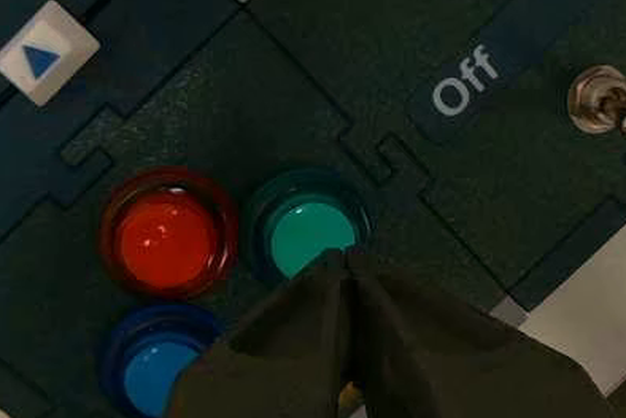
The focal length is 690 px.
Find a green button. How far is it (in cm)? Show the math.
Position in the image: (313, 228)
Endpoints: (270, 250), (344, 211)
Size in pixels = sqrt((344 - 270)^2 + (250 - 211)^2) = 84 px
True size: about 1.9 cm
Depth = focal length * true size / size in pixels = 690 * 1.9 / 84 = 15.6 cm
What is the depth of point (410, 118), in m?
0.167
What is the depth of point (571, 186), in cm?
17.7
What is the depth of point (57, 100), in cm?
15.5
